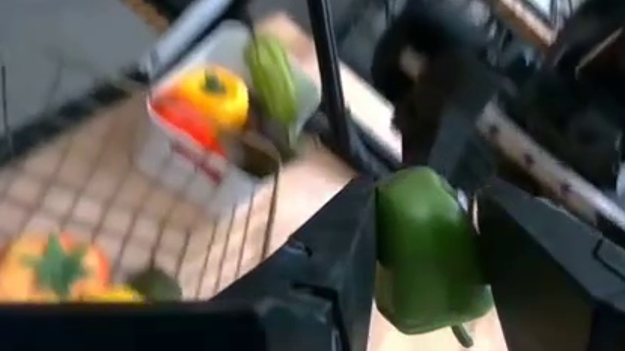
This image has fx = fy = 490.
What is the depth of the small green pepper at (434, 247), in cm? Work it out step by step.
Actual size ≈ 3.3 cm
Opposite edges: (433, 330), (435, 173)
Apparent size = √((435 - 433)² + (330 - 173)²) = 157 px
Distance = focal length · actual size / apparent size = 490 · 3.3 / 157 = 10.3 cm
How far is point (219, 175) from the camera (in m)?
0.46
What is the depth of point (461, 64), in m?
0.20
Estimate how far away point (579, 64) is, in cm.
21.4
